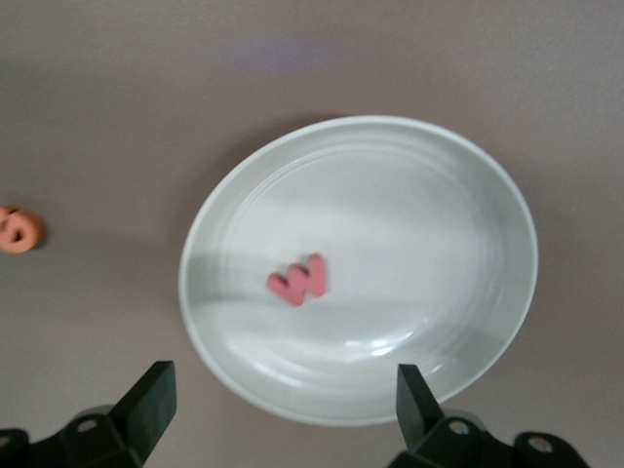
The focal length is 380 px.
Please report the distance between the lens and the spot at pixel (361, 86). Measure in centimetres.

It's 19.1 centimetres away.

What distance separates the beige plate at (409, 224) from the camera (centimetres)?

21.8 centimetres, roughly.

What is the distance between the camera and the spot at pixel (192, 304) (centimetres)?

Somewhere near 21.1 centimetres.

